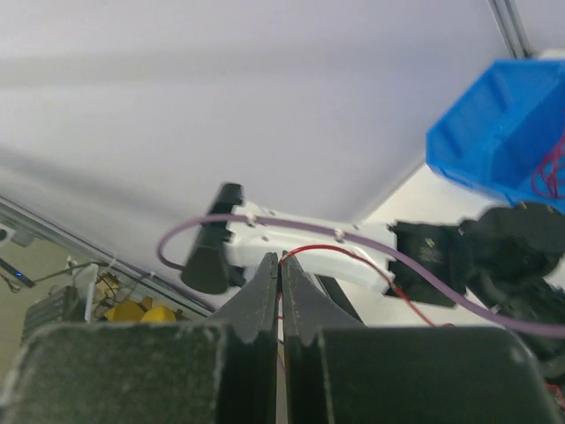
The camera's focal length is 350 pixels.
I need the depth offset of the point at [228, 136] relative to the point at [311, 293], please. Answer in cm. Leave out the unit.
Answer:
64.1
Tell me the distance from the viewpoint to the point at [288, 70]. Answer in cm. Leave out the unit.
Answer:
70.9
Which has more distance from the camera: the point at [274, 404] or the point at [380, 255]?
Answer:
point at [380, 255]
